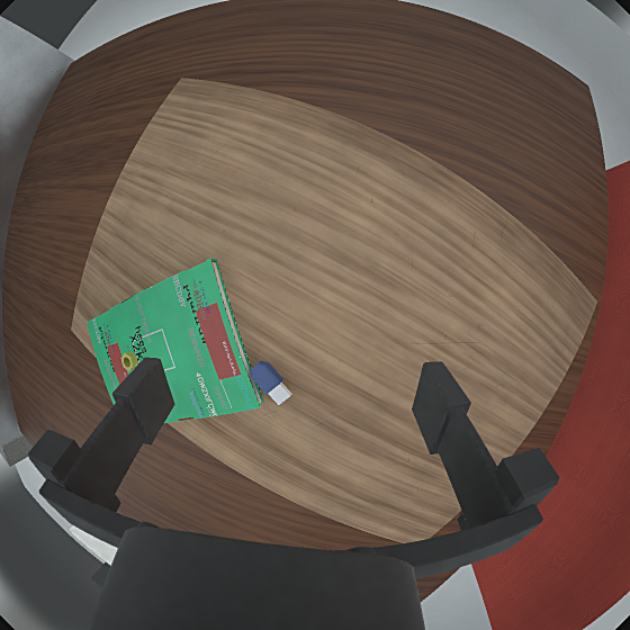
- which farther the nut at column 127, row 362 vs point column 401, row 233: the nut at column 127, row 362
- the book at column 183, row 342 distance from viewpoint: 22 centimeters
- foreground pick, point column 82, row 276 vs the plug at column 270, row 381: the plug at column 270, row 381
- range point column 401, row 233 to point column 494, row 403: 17 centimeters
